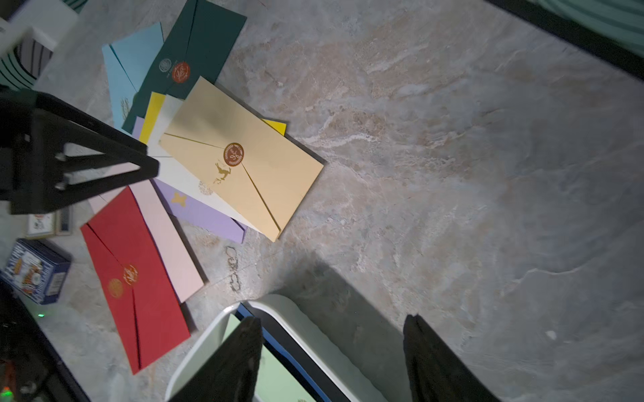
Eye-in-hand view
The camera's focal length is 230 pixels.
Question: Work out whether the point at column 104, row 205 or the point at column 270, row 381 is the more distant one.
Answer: The point at column 104, row 205

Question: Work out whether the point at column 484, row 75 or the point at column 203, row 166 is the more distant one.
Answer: The point at column 203, row 166

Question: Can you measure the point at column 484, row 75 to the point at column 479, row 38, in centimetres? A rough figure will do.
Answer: 4 cm

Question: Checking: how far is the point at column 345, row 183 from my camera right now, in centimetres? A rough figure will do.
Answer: 27 cm

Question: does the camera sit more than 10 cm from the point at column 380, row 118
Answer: Yes

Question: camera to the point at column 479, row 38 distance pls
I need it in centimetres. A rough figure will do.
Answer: 25 cm

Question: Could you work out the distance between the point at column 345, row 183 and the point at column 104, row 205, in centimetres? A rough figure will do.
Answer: 37 cm

